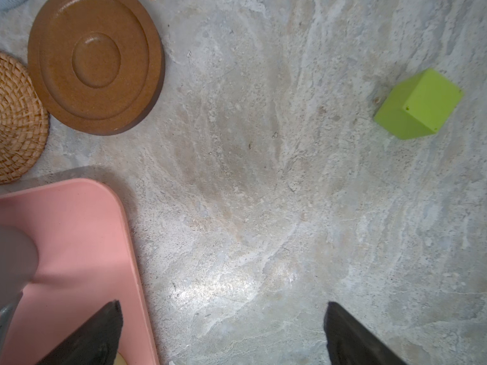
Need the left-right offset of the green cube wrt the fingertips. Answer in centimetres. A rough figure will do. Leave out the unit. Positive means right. 13
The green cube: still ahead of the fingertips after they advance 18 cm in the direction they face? No
